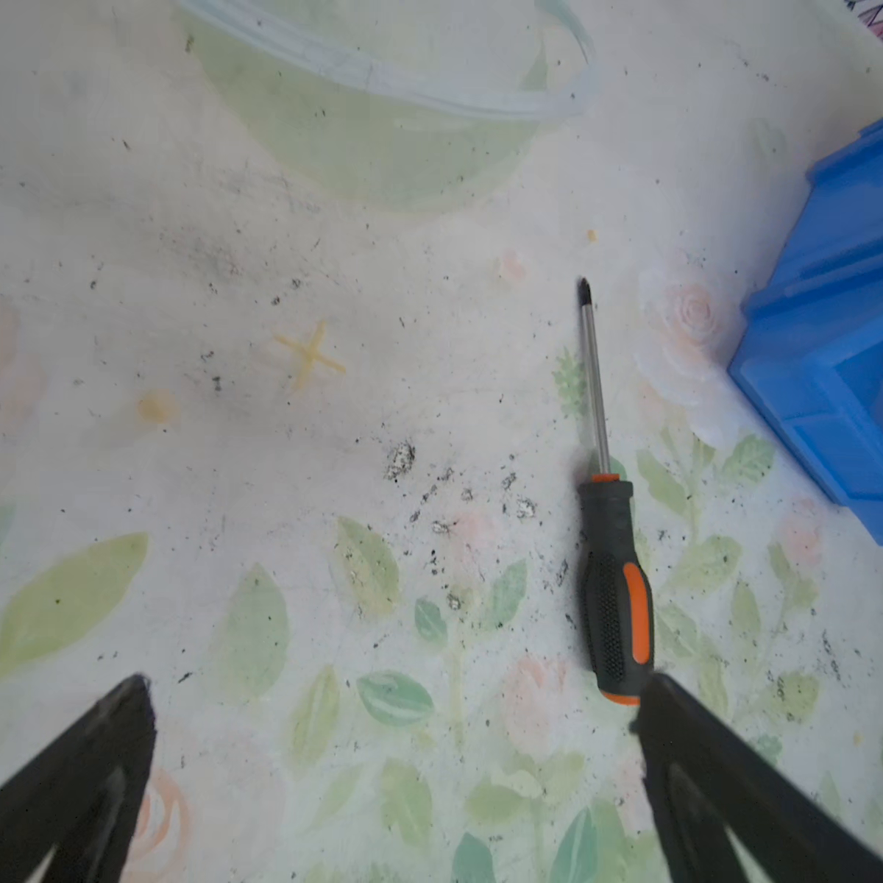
### What's the distance from my viewpoint to the screwdriver at (615, 596)?
229 millimetres

### In order to align with the screwdriver at (615, 596), should the arm translate left or right?
Right

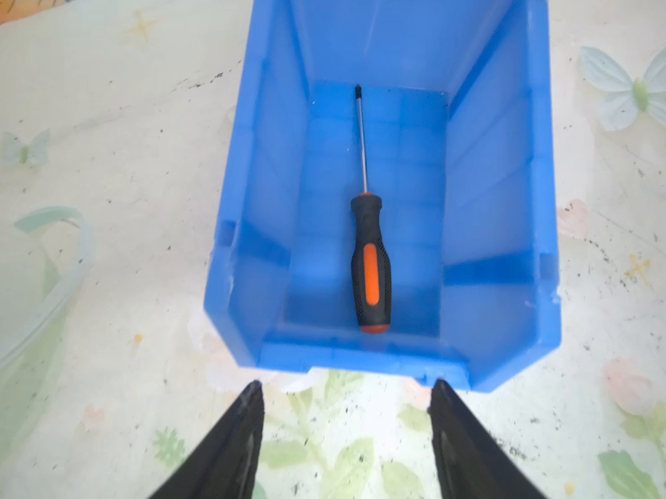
### What's the distance from my viewpoint to the bin at (446, 61)?
228 millimetres

### In order to align with the bin at (446, 61), should the arm translate left or right?
Right

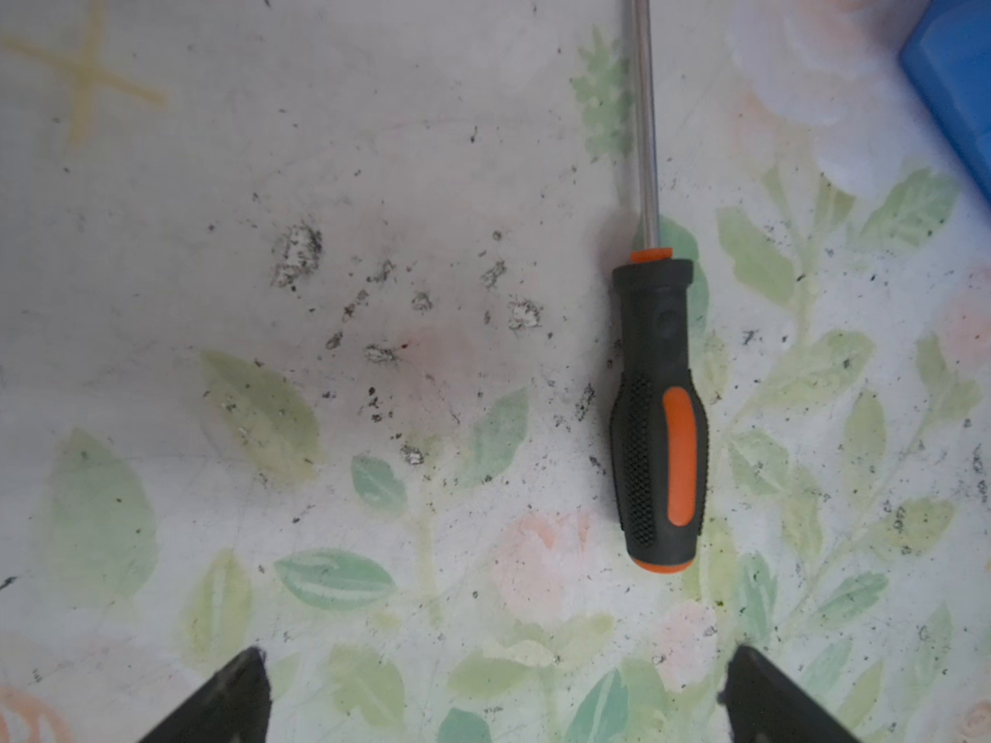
### What's the distance from my viewpoint to the screwdriver at (660, 448)?
147 millimetres

### In order to align with the screwdriver at (660, 448), should the arm translate left or right?
Right

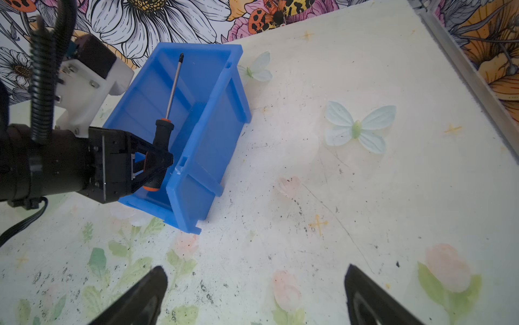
### What's the distance from my viewpoint to the screwdriver at (165, 125)?
259 millimetres

### In order to align with the screwdriver at (165, 125), should the arm translate left or right?
Left

